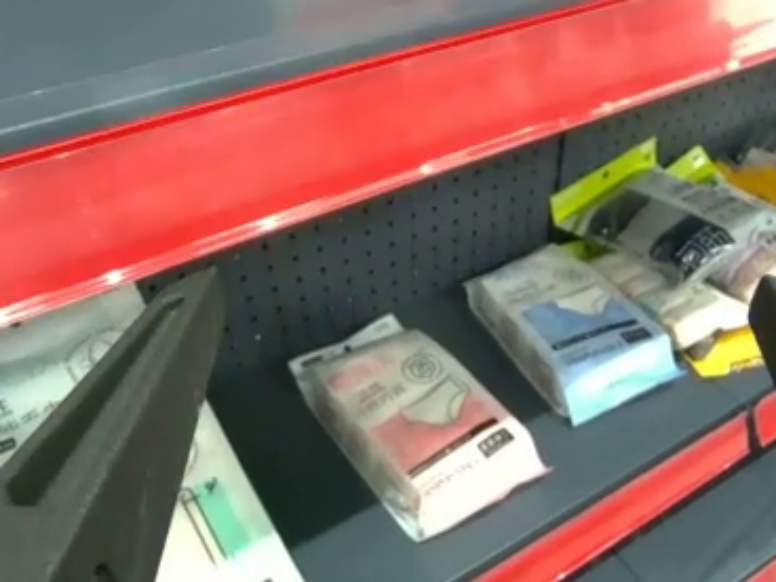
In the real world, how wide is the pink flat packet at column 422, row 433?
Options: 218 mm | 127 mm
=> 127 mm
Find the depth of the pink flat packet at column 422, row 433.
Options: 581 mm | 113 mm | 337 mm | 195 mm
=> 581 mm
Depth of the pale blue packet at column 578, row 338 from the viewer?
Options: 1194 mm | 647 mm | 350 mm
=> 647 mm
